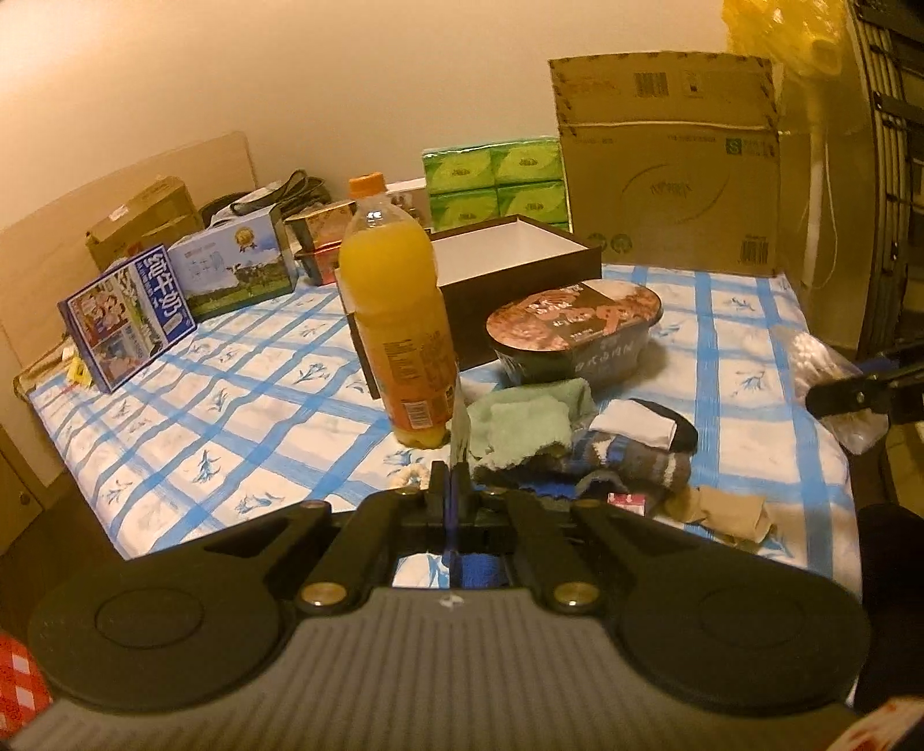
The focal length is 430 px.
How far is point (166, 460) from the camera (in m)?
0.489
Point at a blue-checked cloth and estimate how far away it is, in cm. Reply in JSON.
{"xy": [260, 416], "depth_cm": 54.5}
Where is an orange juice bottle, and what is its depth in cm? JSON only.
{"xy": [399, 318], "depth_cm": 37.7}
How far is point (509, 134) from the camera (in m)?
1.233
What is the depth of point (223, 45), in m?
1.406
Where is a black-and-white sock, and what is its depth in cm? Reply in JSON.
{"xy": [641, 428], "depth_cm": 35.3}
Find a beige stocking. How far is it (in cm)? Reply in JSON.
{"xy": [722, 512], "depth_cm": 28.5}
